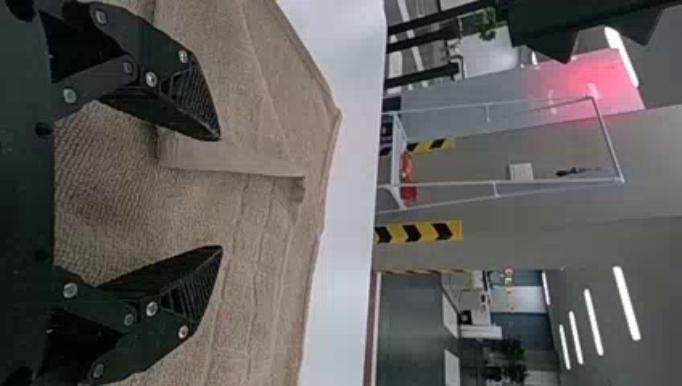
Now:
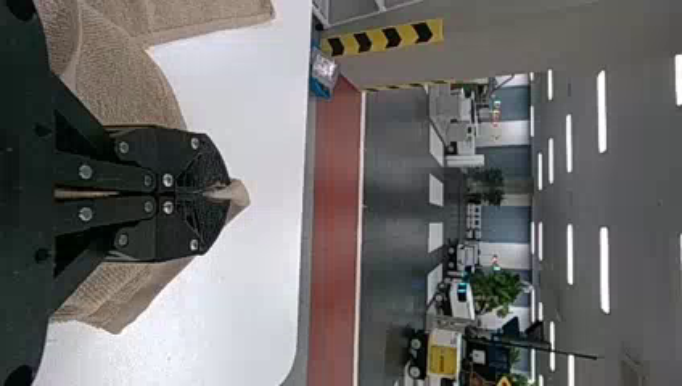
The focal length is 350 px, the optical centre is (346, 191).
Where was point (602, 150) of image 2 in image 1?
[635, 338]
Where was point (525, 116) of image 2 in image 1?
[537, 282]
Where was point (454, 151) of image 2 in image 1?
[468, 321]
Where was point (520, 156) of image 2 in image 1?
[538, 326]
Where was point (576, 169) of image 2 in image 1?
[608, 353]
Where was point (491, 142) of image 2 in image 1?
[505, 309]
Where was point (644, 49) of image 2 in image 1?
[668, 259]
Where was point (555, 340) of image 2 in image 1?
out of view
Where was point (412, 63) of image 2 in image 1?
[431, 254]
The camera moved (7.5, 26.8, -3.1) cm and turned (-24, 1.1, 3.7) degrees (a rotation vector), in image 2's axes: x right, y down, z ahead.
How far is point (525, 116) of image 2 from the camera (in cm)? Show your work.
In image 1: (537, 282)
Lens distortion: small
Without the rotation = (537, 282) rotated by (24, -1.1, -3.7) degrees = (527, 121)
Disparity in y = 121 − 116 = 5 px, too small to triangulate
Depth ≈ 1374.4 cm
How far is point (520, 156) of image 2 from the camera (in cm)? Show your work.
In image 1: (538, 326)
Lens distortion: small
Without the rotation = (538, 326) rotated by (24, -1.1, -3.7) degrees = (521, 161)
Disparity in y = 161 − 156 = 5 px, too small to triangulate
Depth ≈ 1399.5 cm
